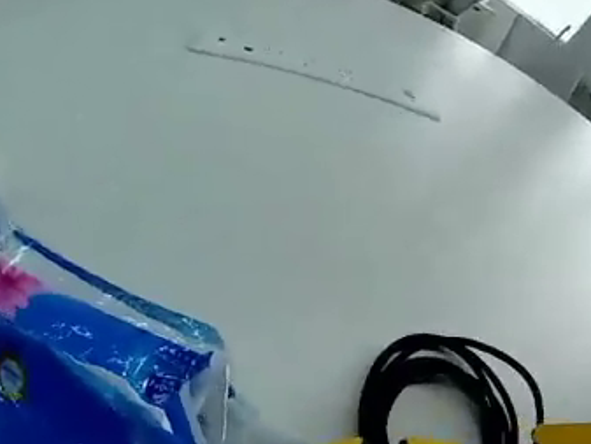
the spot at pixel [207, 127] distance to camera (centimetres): 26
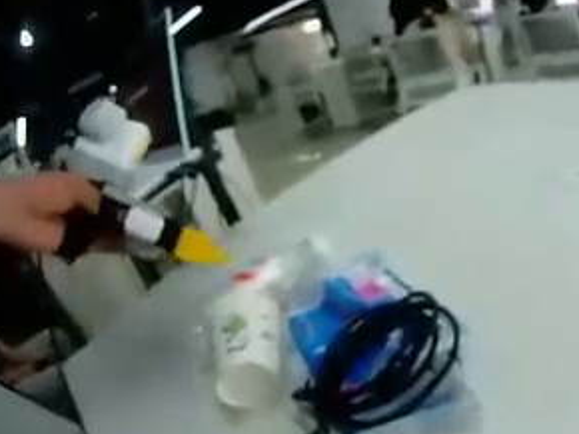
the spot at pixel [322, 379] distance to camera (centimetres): 29
